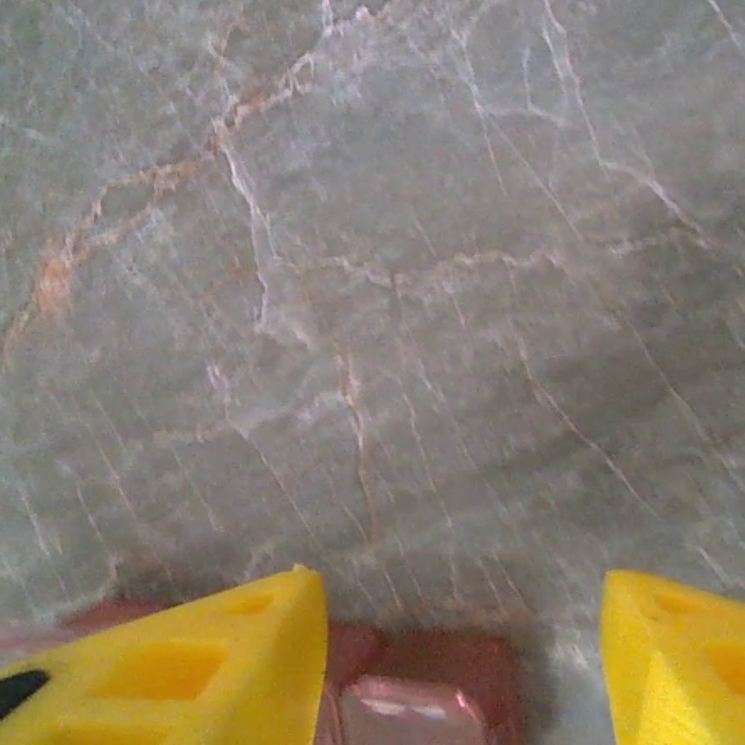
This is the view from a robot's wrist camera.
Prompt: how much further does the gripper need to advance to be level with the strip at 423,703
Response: 0.7 centimetres

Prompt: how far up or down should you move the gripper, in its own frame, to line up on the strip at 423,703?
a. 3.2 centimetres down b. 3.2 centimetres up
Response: a

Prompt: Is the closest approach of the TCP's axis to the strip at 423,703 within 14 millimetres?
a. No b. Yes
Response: a

